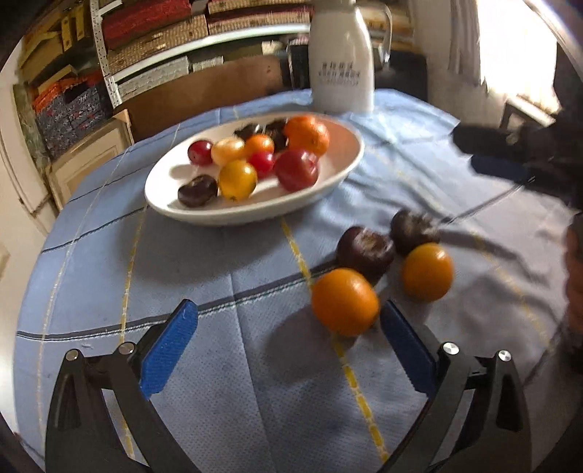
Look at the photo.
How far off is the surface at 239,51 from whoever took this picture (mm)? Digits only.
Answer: 859
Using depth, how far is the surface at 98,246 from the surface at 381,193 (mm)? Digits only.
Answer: 341
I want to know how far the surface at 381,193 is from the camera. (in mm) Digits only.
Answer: 211
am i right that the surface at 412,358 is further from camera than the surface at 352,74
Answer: No.
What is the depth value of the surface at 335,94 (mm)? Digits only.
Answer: 370
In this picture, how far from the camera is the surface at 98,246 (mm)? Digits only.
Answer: 209
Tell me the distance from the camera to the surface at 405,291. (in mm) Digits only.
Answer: 137
